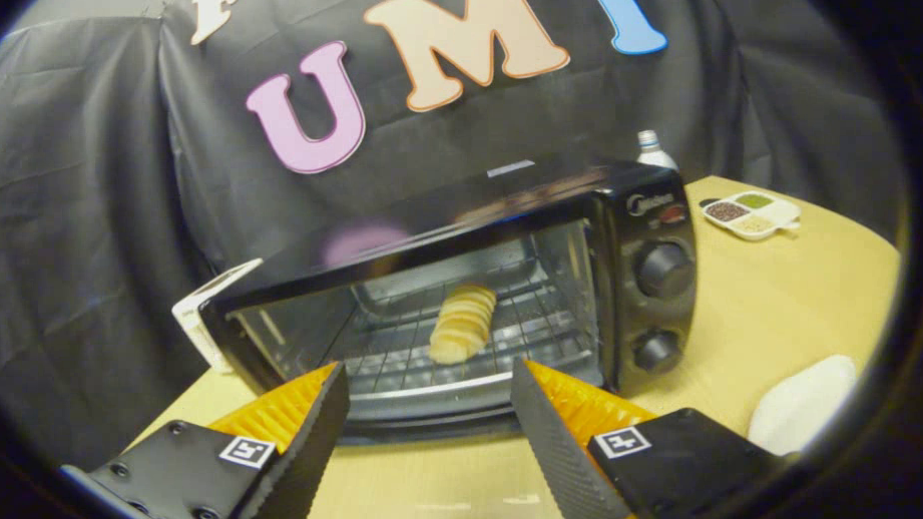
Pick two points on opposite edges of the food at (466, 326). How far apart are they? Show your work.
Real size ≈ 4.4 cm
Endpoints: (438, 317), (489, 334)
Apparent size = √((489 - 438)² + (334 - 317)²) = 54 px
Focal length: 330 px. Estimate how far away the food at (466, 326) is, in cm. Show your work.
Depth = focal length × real size / apparent size = 330 × 4.4 / 54 = 26.9 cm
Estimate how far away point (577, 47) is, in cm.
50.4
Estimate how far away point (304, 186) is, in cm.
71.5
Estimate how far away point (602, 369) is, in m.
0.20
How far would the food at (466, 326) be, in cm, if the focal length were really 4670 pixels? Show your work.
Depth = focal length × real size / apparent size = 4670 × 4.4 / 54 = 380.5 cm
